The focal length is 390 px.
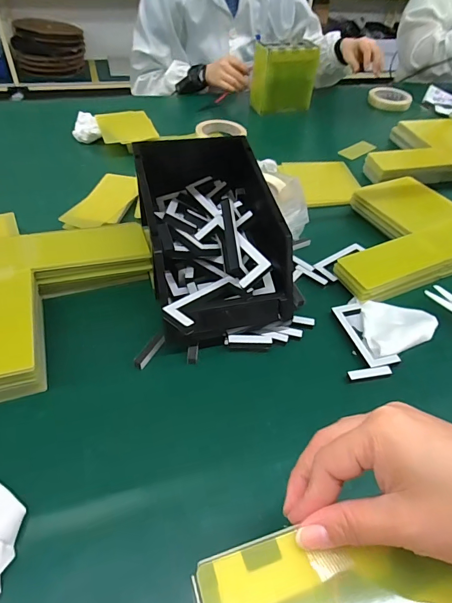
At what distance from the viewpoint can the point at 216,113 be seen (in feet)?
3.509

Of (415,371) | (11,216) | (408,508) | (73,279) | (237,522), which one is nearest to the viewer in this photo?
(408,508)

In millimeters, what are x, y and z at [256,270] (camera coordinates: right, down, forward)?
(34, -34, 432)

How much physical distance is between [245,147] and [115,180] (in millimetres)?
264

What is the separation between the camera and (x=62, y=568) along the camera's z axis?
1.008 feet

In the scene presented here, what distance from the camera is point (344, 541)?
19.4 cm

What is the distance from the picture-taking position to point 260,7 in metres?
1.014

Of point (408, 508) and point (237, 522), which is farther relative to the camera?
point (237, 522)

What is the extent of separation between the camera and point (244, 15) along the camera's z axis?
0.994 meters

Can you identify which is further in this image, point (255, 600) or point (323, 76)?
point (323, 76)

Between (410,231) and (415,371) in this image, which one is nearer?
(415,371)

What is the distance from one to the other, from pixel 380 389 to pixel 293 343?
109 millimetres

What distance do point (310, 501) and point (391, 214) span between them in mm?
545

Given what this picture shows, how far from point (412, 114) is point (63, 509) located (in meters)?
1.195

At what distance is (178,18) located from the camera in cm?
97.9

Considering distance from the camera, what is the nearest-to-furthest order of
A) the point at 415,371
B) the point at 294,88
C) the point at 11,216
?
the point at 415,371, the point at 11,216, the point at 294,88

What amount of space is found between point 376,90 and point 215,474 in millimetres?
1097

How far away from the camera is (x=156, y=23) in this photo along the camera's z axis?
0.987 meters

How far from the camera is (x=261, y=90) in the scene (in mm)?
939

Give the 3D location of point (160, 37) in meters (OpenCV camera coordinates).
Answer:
(-0.171, -0.682, 1.010)

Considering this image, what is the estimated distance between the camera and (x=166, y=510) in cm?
34.0

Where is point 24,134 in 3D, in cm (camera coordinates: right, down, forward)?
(-43.0, -35.7, 83.3)

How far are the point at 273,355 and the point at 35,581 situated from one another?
30.5cm
